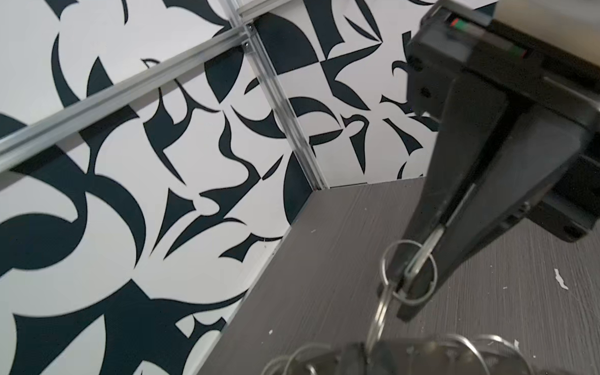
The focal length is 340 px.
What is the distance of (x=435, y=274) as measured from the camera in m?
0.105

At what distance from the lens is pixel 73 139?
55.9cm

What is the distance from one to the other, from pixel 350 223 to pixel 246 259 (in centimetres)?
23.9

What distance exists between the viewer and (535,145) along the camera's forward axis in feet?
0.321

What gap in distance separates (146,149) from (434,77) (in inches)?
23.54

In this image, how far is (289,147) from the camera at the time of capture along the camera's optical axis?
0.946 meters

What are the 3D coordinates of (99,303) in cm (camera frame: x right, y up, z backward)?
(-28.4, -15.6, -56.8)

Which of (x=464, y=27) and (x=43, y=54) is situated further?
(x=43, y=54)

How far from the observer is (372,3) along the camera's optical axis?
66.5cm

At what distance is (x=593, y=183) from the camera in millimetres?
113

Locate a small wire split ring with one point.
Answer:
(408, 271)

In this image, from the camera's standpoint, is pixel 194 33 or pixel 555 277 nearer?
pixel 555 277

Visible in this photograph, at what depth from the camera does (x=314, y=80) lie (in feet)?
2.727

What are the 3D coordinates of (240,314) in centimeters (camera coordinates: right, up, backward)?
(-10.4, -22.4, -69.1)

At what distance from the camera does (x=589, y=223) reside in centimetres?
12.4

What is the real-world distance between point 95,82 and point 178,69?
135 millimetres

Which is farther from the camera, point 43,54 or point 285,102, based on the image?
point 285,102

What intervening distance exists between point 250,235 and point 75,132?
0.370 m
